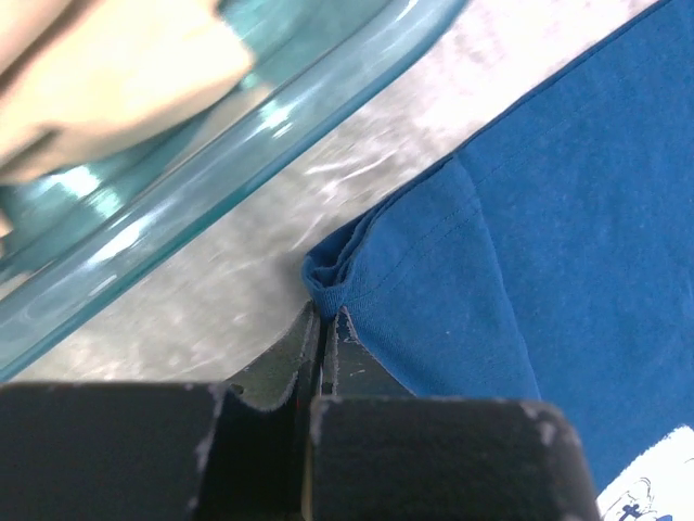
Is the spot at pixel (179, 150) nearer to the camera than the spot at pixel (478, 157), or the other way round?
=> The spot at pixel (179, 150).
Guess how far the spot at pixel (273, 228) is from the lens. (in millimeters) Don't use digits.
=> One hundred eighty-five millimetres.
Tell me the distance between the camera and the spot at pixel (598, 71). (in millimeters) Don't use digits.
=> Two hundred nine millimetres.
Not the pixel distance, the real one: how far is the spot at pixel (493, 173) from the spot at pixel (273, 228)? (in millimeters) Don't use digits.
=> One hundred ten millimetres.
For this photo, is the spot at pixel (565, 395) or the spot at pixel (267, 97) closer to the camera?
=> The spot at pixel (267, 97).
